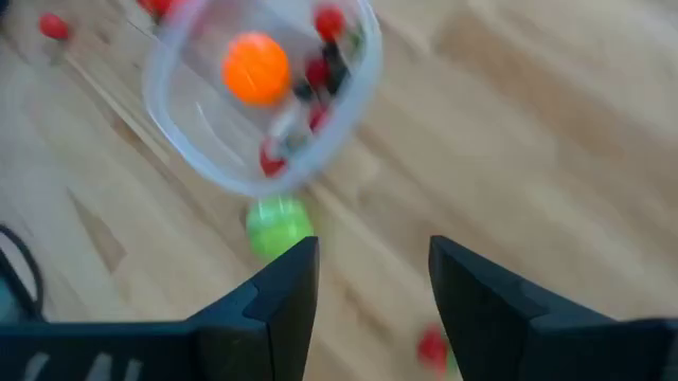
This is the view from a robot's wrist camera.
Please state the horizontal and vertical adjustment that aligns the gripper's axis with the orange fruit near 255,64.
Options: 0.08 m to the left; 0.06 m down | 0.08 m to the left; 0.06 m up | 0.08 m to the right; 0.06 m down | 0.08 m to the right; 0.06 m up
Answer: 0.08 m to the left; 0.06 m up
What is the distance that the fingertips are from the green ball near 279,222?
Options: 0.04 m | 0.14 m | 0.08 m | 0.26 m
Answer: 0.14 m
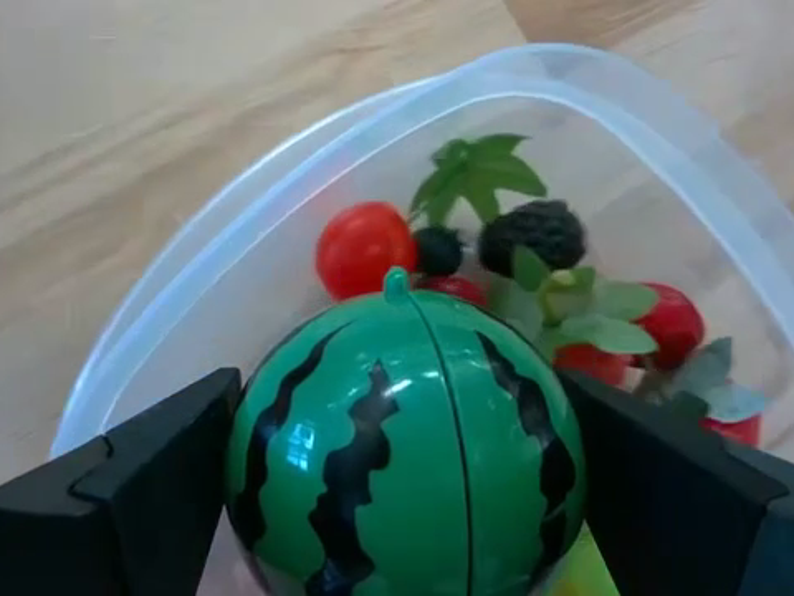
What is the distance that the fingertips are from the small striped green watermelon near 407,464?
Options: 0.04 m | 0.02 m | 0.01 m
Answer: 0.04 m
